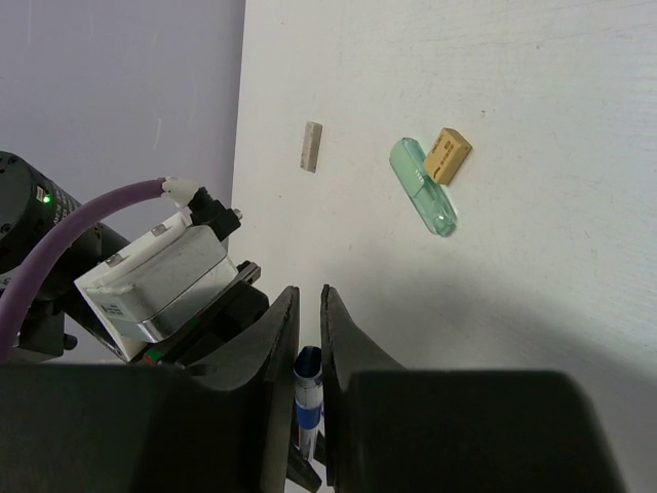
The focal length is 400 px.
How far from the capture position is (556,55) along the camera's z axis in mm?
214

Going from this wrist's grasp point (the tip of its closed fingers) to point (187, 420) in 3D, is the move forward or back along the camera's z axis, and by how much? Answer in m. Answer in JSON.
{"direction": "back", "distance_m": 0.111}

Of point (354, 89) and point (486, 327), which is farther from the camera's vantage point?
point (354, 89)

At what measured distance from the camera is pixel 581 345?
0.679 ft

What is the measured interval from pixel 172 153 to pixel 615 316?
2.426 feet

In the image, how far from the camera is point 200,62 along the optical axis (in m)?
0.722

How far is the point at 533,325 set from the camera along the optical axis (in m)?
0.231

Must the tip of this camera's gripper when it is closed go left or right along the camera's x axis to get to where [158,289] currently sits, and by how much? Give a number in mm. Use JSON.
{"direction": "left", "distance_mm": 51}

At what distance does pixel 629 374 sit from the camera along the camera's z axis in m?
0.188

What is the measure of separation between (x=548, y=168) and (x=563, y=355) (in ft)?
0.336

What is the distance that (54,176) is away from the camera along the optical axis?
67.7 cm

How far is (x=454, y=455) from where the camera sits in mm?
30

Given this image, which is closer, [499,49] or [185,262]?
[185,262]

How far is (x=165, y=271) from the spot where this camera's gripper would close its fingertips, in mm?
52

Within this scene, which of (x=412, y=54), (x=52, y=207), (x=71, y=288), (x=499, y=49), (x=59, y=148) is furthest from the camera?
(x=59, y=148)

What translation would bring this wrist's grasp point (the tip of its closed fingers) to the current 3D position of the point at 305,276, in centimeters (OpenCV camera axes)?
(-2.3, 1.4, 35.3)

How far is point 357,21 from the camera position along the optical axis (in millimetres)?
383

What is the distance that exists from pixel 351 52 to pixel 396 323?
264mm

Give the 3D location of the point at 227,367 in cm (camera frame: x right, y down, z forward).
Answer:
(-2.0, 2.2, 7.7)

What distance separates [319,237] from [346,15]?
0.232 meters

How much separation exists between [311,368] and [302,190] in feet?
1.315

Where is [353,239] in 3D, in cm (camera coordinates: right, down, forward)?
(2.5, -1.3, 40.2)

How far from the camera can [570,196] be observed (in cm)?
21.0

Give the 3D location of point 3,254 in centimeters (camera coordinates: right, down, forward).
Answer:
(-13.4, 0.1, 16.4)

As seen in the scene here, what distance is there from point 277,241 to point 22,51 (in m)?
0.491

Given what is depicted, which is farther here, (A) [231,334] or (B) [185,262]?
(A) [231,334]

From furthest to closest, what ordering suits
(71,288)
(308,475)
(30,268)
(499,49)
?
(499,49) → (308,475) → (71,288) → (30,268)
